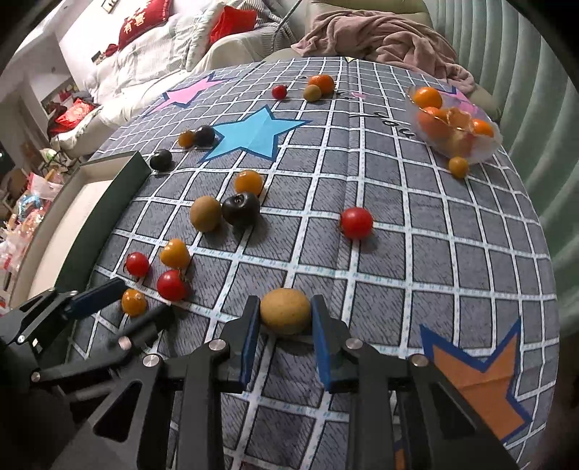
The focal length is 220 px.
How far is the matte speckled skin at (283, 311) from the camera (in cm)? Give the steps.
Actual size ≈ 2.5 cm
Edges: (260, 311), (310, 311)
Apparent size = 310 − 260 = 50 px
Depth = focal length × actual size ÷ apparent size = 220 × 2.5 ÷ 50 = 11.0 cm
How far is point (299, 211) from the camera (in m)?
0.164
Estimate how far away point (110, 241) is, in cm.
17.8
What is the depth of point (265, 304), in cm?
10.8
